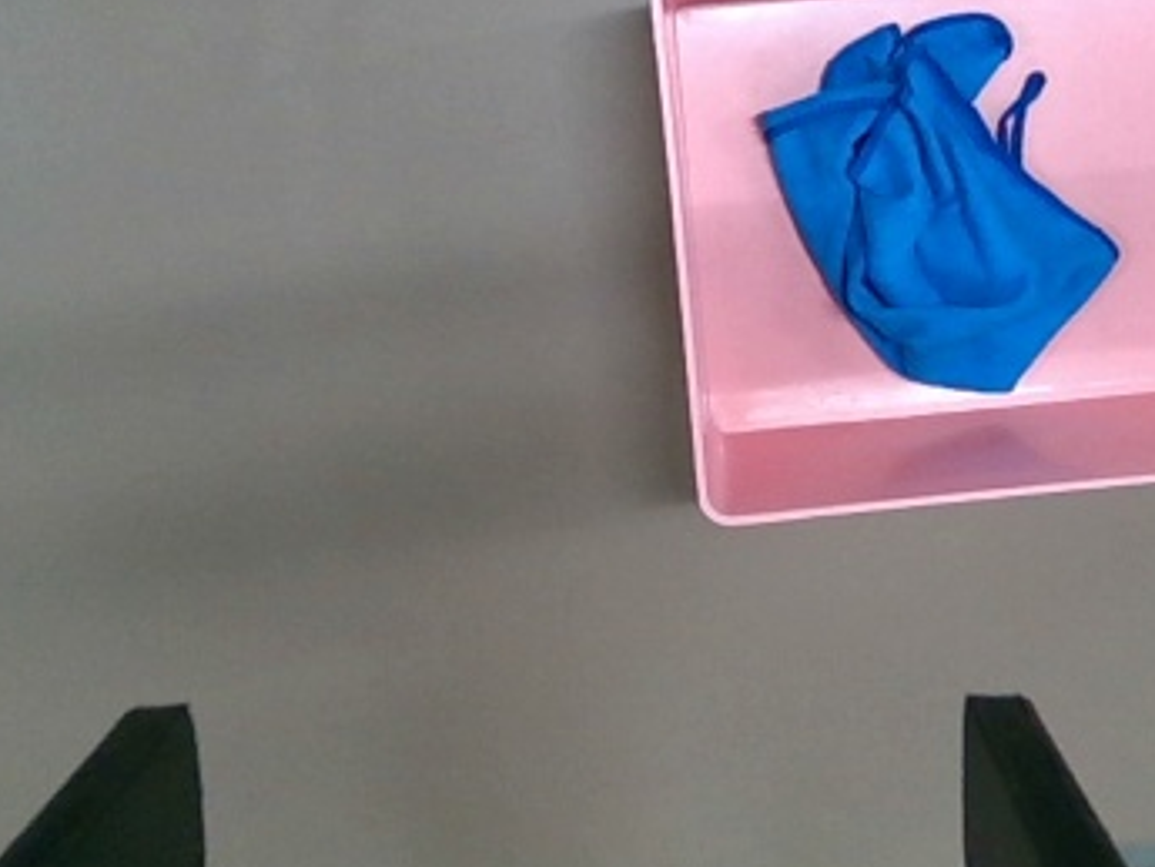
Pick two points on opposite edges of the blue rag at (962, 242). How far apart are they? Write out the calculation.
Physical size ≈ 18.2 cm
Edge pixels: (860, 37), (1026, 369)
Apparent size = sqrt((1026 - 860)^2 + (369 - 37)^2) = 371 px
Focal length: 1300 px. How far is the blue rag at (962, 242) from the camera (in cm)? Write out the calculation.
Depth = focal length * physical size / apparent size = 1300 * 18.2 / 371 = 63.8 cm
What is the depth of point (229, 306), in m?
0.65
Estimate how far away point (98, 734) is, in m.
0.69
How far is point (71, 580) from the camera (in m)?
0.67
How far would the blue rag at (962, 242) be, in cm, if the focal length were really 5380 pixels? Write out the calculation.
Depth = focal length * physical size / apparent size = 5380 * 18.2 / 371 = 263.9 cm
